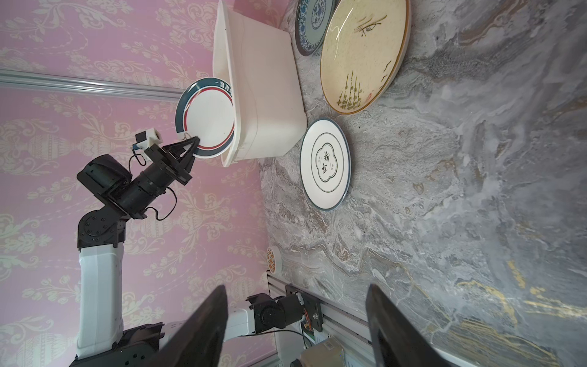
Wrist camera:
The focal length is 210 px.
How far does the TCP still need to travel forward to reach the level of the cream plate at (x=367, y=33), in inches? Around 12.6 in forward.
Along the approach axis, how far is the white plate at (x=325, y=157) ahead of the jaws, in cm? 35.7 cm forward.
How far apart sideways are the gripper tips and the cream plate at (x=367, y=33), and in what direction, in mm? Just about 113 mm to the right.
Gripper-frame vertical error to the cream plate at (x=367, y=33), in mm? The gripper should go 135 mm up.
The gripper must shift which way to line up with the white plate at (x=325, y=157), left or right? I'm going with right.
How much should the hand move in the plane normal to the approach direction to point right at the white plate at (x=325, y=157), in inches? It's 2.5 in to the right and 2.7 in down.
